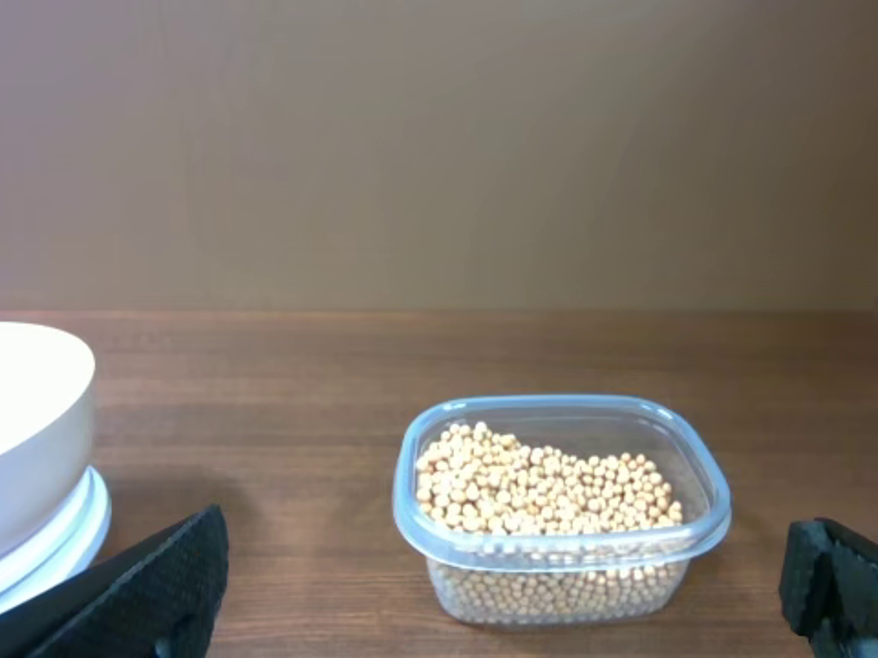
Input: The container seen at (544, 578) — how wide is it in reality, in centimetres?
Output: 15.6 centimetres
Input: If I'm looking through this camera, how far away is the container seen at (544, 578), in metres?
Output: 0.265 metres
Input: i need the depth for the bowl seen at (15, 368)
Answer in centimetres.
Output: 33.4 centimetres
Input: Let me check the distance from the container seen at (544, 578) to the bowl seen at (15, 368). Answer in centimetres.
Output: 31.8 centimetres
